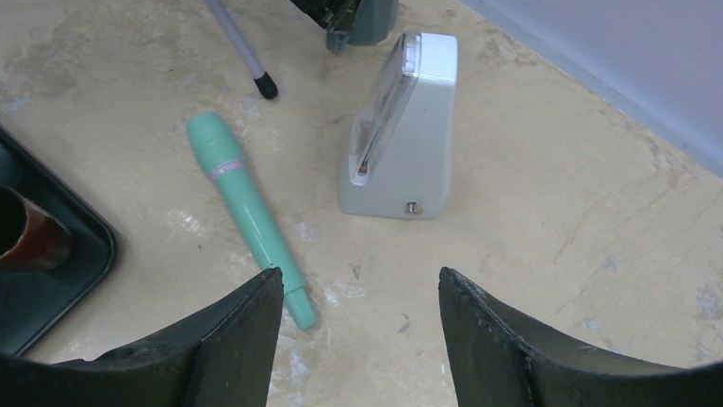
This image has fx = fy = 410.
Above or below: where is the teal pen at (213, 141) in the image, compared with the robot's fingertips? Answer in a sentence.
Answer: The teal pen at (213, 141) appears above the robot's fingertips in the image.
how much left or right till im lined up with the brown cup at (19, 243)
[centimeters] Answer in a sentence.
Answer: The left-right offset of the brown cup at (19, 243) with respect to the end effector is 26.7 cm to the left.
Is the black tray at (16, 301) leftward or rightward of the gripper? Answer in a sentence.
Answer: The side of the gripper that the black tray at (16, 301) is on is the left.
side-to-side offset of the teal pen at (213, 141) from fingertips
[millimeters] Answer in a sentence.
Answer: With respect to the gripper tips, the lateral displacement of the teal pen at (213, 141) is 144 mm to the left.
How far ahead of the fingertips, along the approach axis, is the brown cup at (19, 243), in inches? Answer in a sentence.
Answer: To be level with the brown cup at (19, 243), the gripper must still advance 5.0 in.
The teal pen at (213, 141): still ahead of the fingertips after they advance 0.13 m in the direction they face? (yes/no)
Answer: Yes
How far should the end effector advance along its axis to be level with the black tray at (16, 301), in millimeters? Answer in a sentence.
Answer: Looking down the gripper's axis, the fingertips are behind the black tray at (16, 301) by 131 mm.
